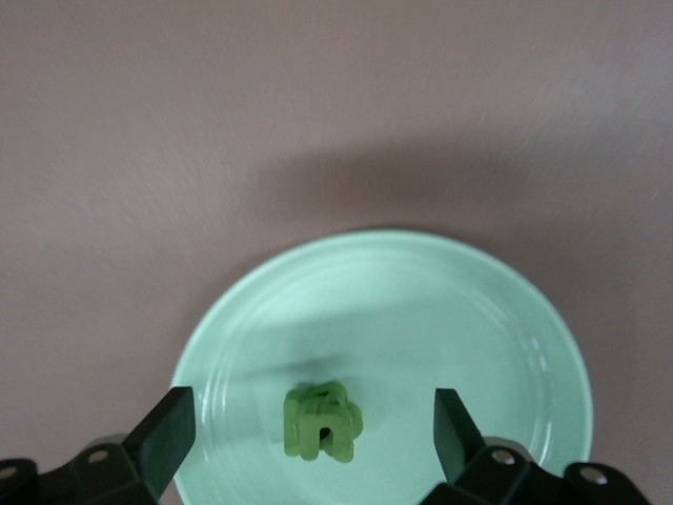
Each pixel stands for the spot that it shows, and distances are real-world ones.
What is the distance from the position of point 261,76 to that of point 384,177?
0.241ft

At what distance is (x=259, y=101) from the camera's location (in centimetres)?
18.9

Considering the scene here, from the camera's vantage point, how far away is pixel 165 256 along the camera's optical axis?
0.661 ft

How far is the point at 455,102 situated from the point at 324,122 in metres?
0.062

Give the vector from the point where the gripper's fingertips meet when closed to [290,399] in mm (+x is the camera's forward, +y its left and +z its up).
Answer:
(32, 13, -6)

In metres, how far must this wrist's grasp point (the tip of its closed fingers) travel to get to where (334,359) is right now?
0.046

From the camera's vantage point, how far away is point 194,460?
0.655 ft

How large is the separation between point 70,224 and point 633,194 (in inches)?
10.86

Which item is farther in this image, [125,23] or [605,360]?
[605,360]

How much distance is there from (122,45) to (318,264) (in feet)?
0.439

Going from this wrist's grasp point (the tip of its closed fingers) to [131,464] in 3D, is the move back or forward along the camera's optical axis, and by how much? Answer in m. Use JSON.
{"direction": "back", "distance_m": 0.063}

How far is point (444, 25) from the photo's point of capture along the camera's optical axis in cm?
18.4

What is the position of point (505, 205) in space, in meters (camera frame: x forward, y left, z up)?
(0.198, -0.081, 0.025)

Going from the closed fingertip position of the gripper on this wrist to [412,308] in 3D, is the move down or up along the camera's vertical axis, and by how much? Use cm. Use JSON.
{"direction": "up", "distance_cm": 3.7}

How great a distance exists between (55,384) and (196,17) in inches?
7.76

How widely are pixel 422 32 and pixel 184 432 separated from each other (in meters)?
0.192

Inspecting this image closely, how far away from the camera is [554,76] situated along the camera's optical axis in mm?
188

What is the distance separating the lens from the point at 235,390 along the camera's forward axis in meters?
0.208

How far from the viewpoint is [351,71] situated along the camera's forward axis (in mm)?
187

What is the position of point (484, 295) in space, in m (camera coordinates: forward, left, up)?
(0.197, -0.070, -0.018)

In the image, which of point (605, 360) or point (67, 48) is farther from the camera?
point (605, 360)

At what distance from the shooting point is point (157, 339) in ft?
0.685

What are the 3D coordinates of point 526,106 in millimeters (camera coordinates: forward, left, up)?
(190, -88, 71)

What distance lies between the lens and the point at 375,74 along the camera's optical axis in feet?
0.614

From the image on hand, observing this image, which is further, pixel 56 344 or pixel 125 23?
pixel 56 344
